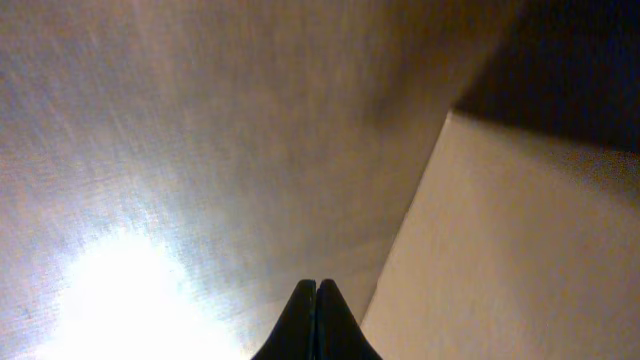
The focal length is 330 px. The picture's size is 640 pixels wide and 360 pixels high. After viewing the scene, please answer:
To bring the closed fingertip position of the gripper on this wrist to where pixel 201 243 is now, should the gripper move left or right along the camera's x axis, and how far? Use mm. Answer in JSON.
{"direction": "left", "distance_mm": 48}

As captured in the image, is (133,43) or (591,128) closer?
(133,43)

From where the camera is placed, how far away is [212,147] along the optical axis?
4.56 inches

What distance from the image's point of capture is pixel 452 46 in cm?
11.1

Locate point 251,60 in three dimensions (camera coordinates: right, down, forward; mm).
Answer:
(-22, -39, 104)

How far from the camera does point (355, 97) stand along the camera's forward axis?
0.115m

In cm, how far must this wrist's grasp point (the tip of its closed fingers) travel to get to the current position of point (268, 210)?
4.6

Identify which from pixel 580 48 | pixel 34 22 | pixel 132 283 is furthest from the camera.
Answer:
pixel 132 283

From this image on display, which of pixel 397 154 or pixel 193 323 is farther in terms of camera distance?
pixel 193 323

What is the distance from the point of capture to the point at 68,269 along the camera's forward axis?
5.13 inches

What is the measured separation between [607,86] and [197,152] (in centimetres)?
15.9

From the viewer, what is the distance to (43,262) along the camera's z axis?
5.01 inches

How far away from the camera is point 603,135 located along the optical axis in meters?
0.135

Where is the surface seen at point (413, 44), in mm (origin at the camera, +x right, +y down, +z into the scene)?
(31, -46, 109)

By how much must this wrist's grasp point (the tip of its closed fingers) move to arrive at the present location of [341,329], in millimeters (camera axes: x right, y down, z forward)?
(5, -4, -32)

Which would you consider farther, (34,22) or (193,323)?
(193,323)

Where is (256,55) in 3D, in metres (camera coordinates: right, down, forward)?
(-0.021, -0.040, 0.104)

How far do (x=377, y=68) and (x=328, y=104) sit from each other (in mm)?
21

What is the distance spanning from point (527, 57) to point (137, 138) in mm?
141

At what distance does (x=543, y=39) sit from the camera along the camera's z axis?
11.4 centimetres

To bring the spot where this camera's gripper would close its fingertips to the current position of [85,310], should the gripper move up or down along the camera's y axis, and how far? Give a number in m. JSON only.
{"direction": "down", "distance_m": 0.023}

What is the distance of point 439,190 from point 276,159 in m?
0.068

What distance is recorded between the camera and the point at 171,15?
9.6 centimetres

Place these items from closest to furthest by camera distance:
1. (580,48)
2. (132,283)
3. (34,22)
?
1. (34,22)
2. (580,48)
3. (132,283)

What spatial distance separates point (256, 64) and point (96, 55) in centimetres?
4.8

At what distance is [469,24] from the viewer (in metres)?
0.108

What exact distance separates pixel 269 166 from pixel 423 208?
6.7 centimetres
